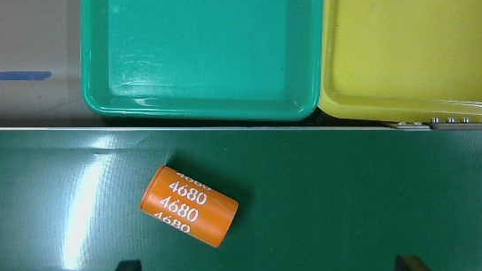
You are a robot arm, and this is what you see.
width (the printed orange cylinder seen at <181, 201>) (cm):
5
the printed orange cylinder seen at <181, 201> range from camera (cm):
38
